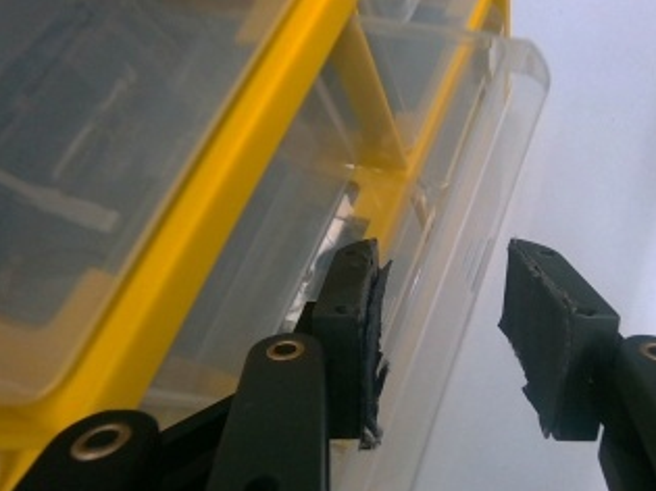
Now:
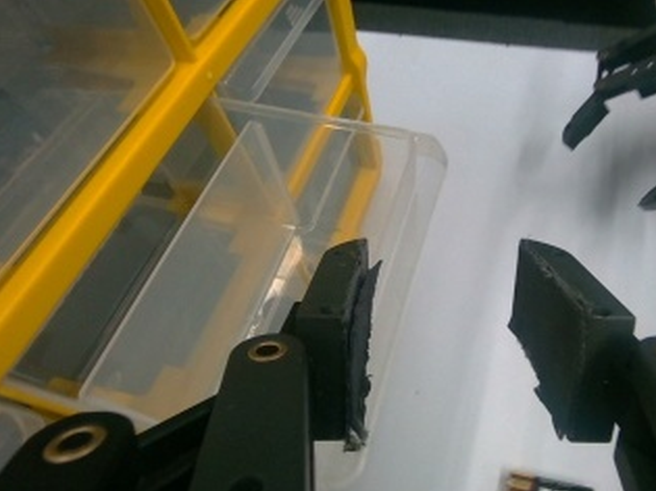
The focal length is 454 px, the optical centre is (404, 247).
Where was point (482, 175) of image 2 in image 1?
[630, 107]
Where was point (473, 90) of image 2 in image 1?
out of view
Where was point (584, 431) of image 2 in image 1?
on the gripper
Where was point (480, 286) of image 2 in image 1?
[627, 247]
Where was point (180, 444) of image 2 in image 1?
on the gripper
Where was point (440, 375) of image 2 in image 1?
hidden
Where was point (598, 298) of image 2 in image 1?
on the gripper
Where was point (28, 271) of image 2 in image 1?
[148, 284]
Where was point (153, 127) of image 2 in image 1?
[286, 66]
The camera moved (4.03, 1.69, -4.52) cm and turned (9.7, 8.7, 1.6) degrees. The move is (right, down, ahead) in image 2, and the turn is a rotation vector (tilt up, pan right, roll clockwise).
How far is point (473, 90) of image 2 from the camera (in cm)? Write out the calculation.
Match in image 1: out of view, so can't triangulate
Estimated depth: about 46.2 cm
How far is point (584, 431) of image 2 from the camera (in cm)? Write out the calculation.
Match in image 1: it moves with the camera, so can't triangulate
Estimated depth: about 7.8 cm
